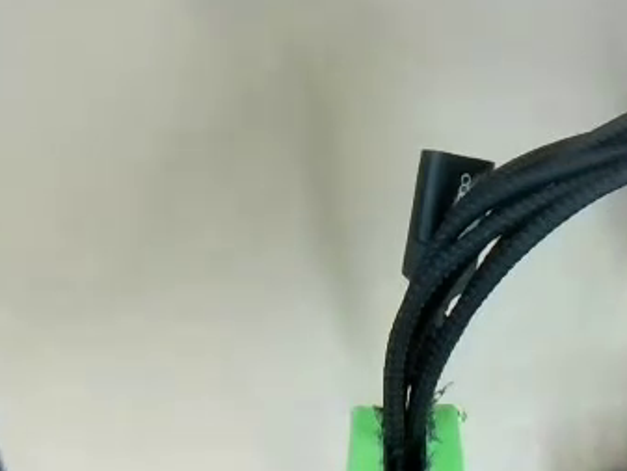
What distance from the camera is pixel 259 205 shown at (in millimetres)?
306

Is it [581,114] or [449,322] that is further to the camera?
[581,114]

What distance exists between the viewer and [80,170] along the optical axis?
0.995 feet

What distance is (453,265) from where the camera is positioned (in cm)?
12.2

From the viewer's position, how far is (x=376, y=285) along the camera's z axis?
1.026 ft

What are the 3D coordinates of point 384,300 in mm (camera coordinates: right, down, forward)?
(33, 31, 314)

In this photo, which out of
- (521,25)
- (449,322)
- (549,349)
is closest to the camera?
(449,322)

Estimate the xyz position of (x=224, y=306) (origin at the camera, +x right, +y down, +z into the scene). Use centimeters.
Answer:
(-4.2, 3.3, 31.5)

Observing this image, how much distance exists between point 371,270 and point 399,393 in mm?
183

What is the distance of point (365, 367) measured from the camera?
32.1 cm

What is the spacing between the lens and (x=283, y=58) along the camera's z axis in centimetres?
29.4

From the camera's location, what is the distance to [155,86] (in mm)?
296

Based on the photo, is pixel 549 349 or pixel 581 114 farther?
pixel 549 349

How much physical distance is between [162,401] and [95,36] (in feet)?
0.581

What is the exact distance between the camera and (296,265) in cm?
31.1

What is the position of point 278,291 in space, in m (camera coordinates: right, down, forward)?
(-0.017, 0.026, 0.314)

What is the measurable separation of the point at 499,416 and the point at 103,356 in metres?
0.202

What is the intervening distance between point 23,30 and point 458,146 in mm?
213

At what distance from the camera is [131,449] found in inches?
12.96

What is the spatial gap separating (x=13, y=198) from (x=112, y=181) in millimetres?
53

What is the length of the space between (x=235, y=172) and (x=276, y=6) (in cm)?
7.6

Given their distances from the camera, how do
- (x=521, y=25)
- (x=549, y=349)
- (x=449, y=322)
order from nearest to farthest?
1. (x=449, y=322)
2. (x=521, y=25)
3. (x=549, y=349)

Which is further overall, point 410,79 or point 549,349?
point 549,349
